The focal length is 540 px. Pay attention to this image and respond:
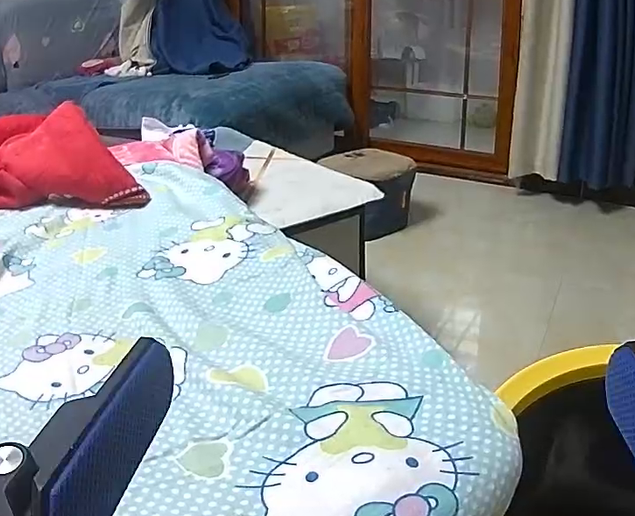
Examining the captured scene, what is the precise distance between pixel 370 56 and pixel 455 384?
2479mm

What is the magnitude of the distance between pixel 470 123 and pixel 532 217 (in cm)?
69.9

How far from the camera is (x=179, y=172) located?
0.633 metres

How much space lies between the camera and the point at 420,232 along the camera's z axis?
6.033 ft

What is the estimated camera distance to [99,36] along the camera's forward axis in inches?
109.01

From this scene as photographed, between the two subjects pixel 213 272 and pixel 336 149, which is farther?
pixel 336 149

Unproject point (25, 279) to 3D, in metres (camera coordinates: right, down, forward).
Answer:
(-0.262, 0.025, 0.431)

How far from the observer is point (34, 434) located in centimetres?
26.7

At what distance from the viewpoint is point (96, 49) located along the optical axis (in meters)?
2.761

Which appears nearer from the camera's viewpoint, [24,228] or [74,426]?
[74,426]

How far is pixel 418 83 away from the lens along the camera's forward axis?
2480mm

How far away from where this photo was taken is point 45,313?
38.2cm

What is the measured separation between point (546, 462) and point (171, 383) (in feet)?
1.261

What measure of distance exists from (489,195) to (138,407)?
7.145ft

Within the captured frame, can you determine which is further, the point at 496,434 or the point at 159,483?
the point at 496,434

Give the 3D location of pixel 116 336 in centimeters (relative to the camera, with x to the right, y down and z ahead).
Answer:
(-14.2, 5.7, 35.9)

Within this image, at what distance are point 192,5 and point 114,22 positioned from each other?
0.712m

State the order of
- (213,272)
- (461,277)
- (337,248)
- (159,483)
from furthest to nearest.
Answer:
1. (461,277)
2. (337,248)
3. (213,272)
4. (159,483)

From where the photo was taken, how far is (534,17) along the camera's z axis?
5.709 feet

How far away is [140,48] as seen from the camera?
241.2cm

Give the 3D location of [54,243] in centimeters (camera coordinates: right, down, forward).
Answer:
(-26.4, -0.8, 49.4)

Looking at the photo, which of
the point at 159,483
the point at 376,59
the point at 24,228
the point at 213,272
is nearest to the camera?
the point at 159,483

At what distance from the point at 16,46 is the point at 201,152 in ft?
7.420
